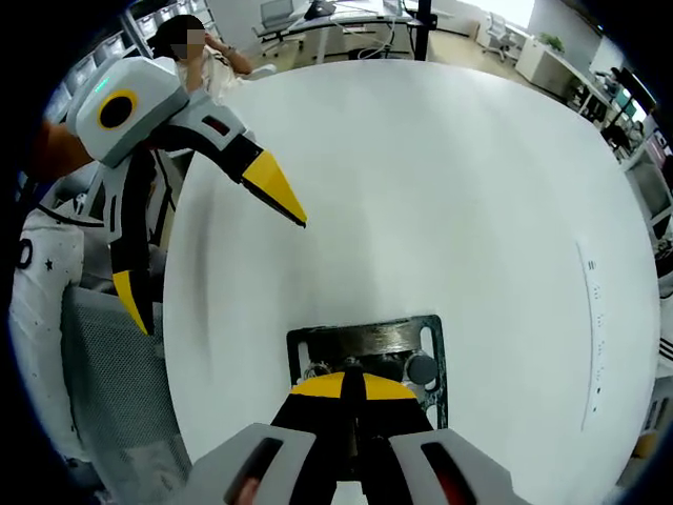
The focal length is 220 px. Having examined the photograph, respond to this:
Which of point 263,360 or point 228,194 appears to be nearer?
point 263,360

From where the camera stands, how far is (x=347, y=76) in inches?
11.89

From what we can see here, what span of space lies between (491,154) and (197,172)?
435 mm

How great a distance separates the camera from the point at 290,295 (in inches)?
8.10

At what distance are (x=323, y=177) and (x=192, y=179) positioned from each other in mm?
213

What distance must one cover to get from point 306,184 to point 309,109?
0.153m

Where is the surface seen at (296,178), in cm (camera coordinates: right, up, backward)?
(-5.8, 10.2, -24.0)

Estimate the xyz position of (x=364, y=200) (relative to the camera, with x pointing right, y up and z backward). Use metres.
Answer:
(0.019, 0.069, -0.225)

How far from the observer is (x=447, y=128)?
248 millimetres

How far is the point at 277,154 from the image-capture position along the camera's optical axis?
10.05 inches

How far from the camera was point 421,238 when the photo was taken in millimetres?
209

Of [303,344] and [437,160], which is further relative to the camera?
[437,160]

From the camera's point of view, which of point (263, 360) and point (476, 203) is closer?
point (263, 360)

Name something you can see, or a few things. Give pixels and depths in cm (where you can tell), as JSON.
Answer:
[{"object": "dark vise", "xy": [317, 350], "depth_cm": 14.7}, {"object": "grey stopper", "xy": [421, 370], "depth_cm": 12.0}, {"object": "white power strip", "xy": [595, 326]}]

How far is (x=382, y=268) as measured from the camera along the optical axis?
0.205 meters

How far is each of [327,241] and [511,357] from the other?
0.747 feet

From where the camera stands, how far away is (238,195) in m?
0.243

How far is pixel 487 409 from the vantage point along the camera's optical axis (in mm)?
158
